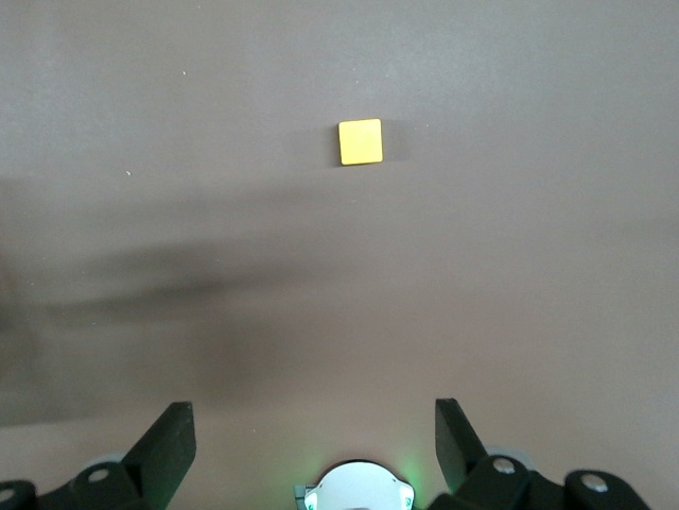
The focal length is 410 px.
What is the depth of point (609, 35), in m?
0.494
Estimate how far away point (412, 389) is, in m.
0.645
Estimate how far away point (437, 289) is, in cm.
59.4
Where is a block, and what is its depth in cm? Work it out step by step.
Pixel: (360, 140)
Edge pixels: (359, 120), (362, 164)
Apparent span = √((362 − 359)² + (164 − 120)²) = 44 px
Actual span ≈ 5.1 cm
Distance from the camera = focal length × actual span / apparent span = 410 × 5.1 / 44 = 47.5 cm
